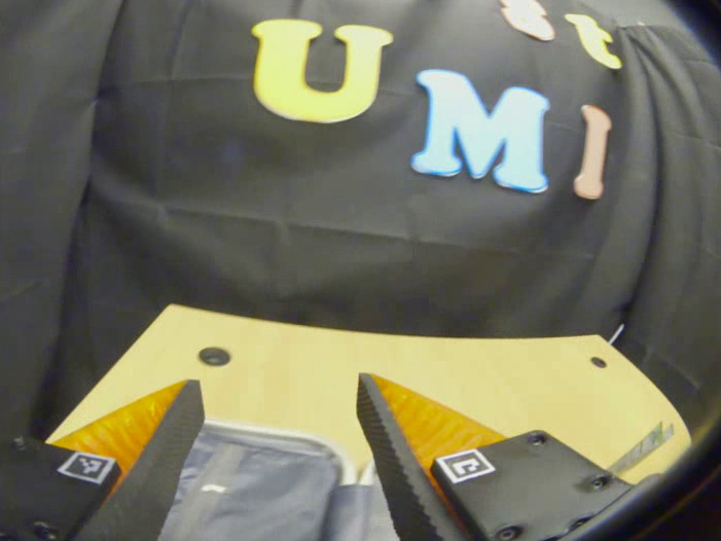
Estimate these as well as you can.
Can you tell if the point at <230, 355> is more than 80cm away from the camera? no
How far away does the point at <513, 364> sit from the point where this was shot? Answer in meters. 0.707m
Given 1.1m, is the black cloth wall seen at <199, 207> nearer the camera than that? yes
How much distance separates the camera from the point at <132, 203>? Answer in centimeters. 75.7cm
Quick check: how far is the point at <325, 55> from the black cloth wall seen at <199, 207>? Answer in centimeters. 58.7cm
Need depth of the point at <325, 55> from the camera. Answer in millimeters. 687mm
